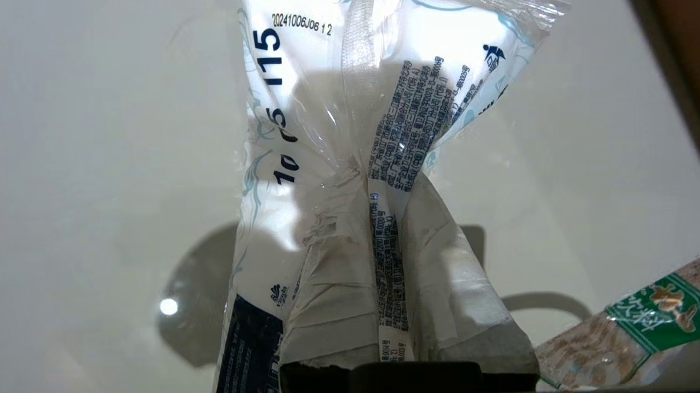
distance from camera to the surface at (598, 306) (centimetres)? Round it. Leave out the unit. 18
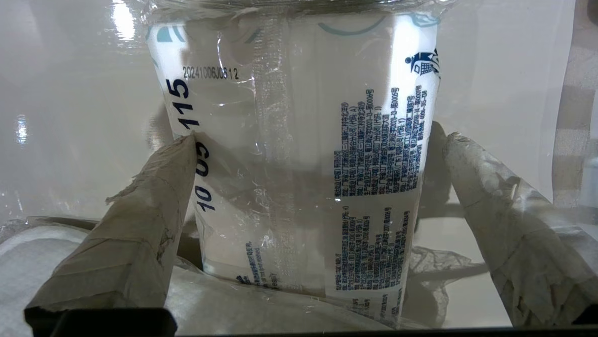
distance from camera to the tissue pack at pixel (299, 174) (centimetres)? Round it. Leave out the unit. 11
